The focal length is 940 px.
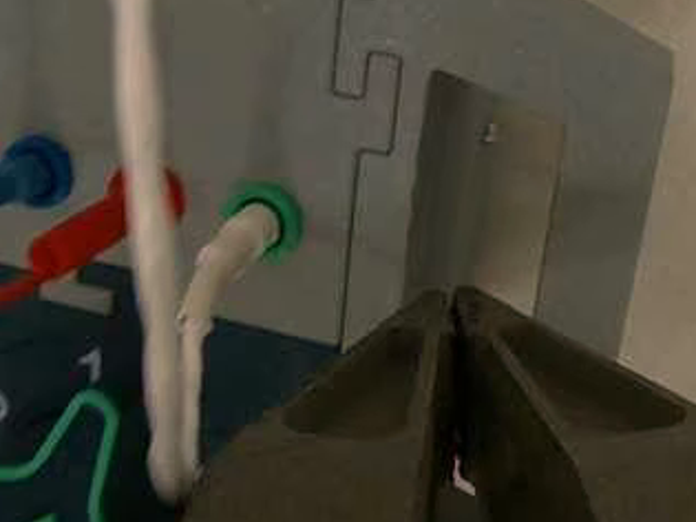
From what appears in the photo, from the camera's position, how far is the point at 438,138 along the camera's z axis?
0.158 m

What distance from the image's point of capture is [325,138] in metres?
0.158

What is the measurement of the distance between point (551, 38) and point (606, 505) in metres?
0.095

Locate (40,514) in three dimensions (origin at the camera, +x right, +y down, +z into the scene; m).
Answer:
(-0.057, 0.047, 0.184)

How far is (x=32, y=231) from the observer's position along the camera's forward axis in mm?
188

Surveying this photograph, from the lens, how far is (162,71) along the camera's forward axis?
164mm

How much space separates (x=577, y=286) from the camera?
15.7cm

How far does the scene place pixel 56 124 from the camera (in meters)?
0.176

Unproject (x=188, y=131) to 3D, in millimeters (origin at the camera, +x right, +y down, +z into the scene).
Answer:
(-28, -23, 166)

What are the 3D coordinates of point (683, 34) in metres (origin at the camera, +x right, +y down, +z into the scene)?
(0.060, -0.041, 0.163)

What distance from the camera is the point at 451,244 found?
174 millimetres

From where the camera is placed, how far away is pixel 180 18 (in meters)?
0.160

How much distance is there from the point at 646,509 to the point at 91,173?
13.7 centimetres

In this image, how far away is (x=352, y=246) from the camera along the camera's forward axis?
163 mm
